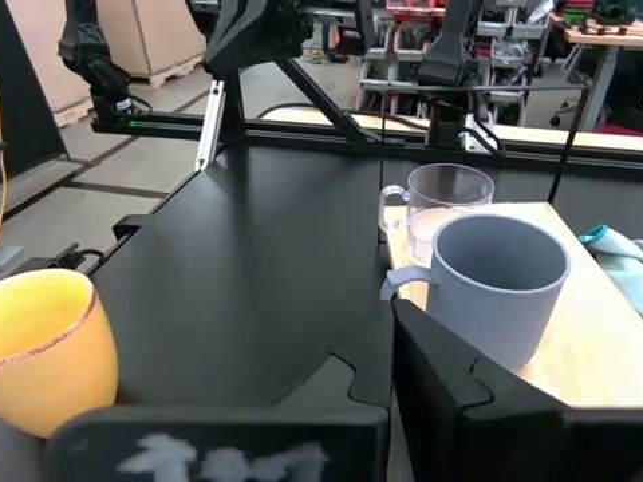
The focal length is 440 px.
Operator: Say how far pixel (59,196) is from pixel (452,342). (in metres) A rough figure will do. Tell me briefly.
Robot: Straight-line distance, pixel (59,196) to pixel (452,342): 2.6 m.
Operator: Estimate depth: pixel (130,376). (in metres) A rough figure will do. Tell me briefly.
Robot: Pixel (130,376) appears at a camera distance of 0.4 m.
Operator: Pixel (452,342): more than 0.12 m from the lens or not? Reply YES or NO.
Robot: NO
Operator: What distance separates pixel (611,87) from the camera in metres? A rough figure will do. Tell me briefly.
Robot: Pixel (611,87) lies at roughly 2.3 m from the camera.
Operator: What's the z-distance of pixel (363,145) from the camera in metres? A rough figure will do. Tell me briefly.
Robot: The depth of pixel (363,145) is 0.7 m.
